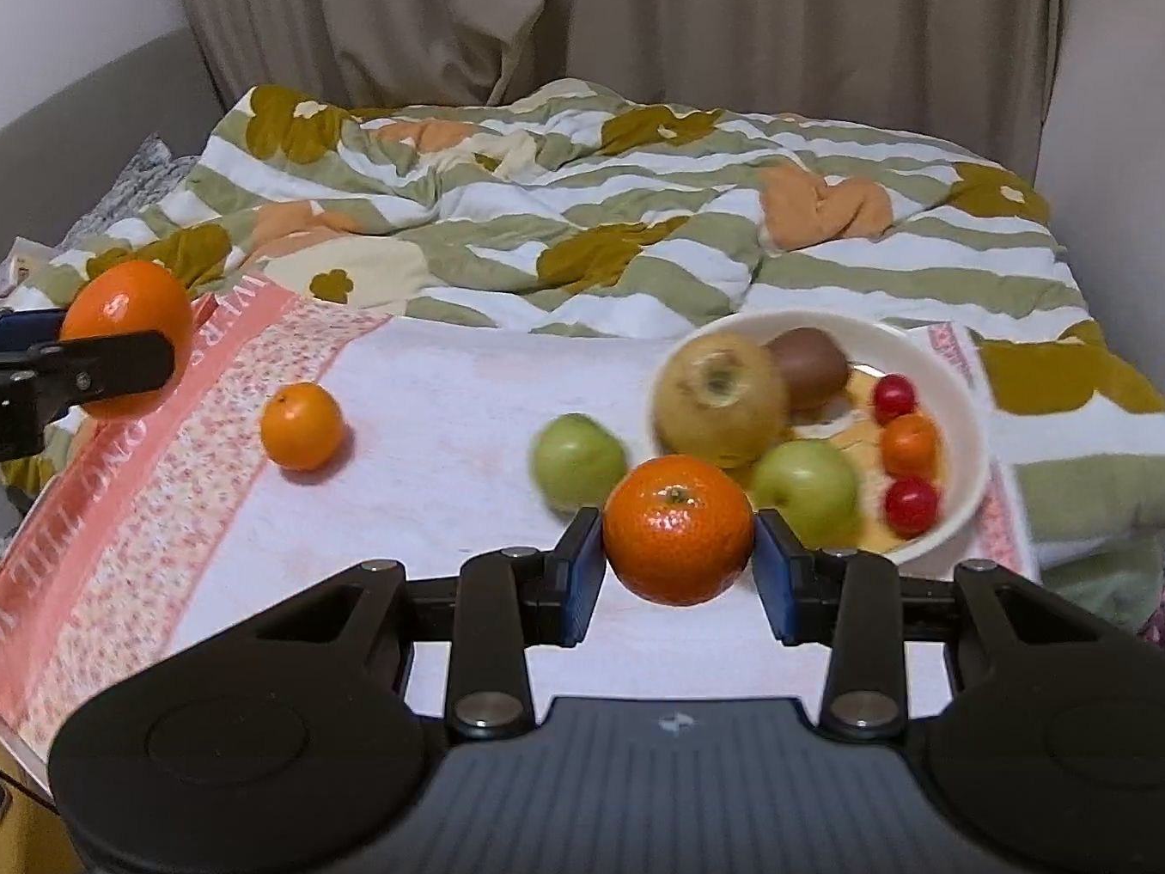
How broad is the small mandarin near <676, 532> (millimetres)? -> Something like 32 millimetres.
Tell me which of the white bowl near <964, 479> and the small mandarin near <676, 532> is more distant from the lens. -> The white bowl is the farther one.
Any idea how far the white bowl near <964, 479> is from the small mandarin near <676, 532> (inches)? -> My estimate is 10.2 inches.
